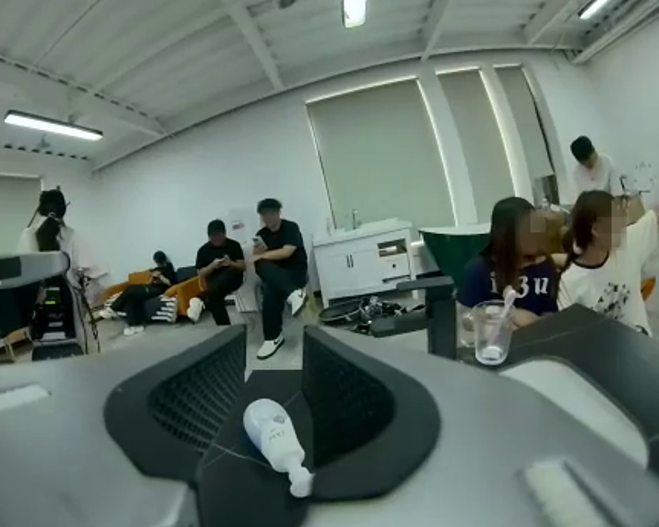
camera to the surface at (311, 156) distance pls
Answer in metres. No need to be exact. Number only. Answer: 2.5
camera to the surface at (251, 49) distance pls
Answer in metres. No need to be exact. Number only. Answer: 1.5
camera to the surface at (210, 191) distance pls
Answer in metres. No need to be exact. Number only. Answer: 2.6
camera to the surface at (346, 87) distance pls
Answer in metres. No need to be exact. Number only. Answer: 2.3
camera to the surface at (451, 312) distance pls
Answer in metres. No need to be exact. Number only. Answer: 0.4
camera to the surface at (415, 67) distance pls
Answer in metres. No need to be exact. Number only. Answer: 2.2
